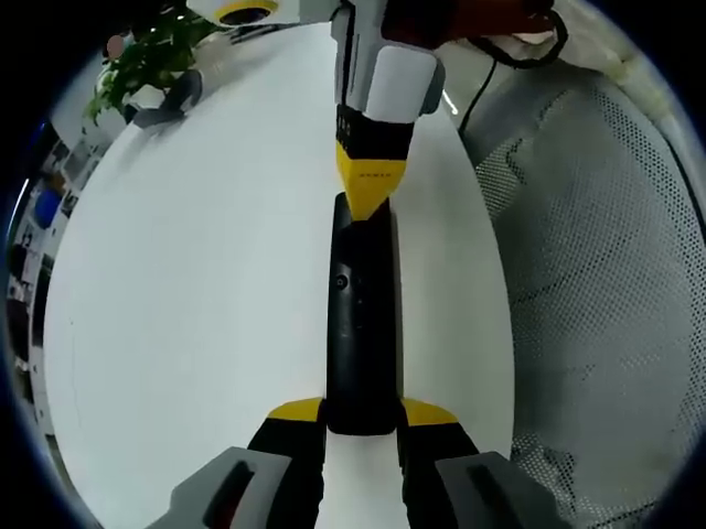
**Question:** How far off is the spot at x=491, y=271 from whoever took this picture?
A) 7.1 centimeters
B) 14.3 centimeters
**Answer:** B)

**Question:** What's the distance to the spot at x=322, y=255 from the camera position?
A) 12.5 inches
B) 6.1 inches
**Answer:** B)

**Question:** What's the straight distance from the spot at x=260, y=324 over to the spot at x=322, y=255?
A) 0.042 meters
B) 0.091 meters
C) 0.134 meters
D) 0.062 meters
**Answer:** D)

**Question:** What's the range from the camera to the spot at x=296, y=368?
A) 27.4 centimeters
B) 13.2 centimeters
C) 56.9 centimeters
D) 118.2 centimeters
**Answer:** B)

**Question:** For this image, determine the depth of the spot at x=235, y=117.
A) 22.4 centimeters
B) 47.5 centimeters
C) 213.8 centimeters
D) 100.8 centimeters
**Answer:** A)

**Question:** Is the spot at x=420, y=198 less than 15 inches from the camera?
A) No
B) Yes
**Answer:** B)

